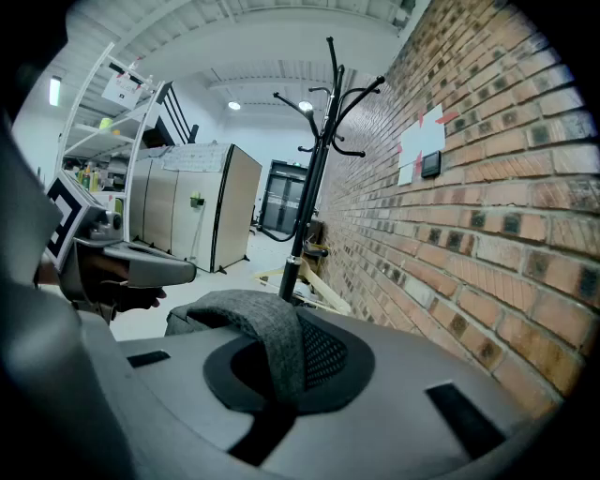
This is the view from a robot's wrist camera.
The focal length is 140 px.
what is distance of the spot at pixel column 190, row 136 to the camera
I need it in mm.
2532 mm
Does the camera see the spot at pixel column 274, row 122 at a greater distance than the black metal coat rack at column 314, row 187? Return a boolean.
true
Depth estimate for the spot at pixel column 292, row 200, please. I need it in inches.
187.9 in
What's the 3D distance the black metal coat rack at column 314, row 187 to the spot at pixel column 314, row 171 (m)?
0.050 m
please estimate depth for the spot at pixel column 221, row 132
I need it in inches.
152.8 in
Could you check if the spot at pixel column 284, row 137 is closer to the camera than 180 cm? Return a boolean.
false
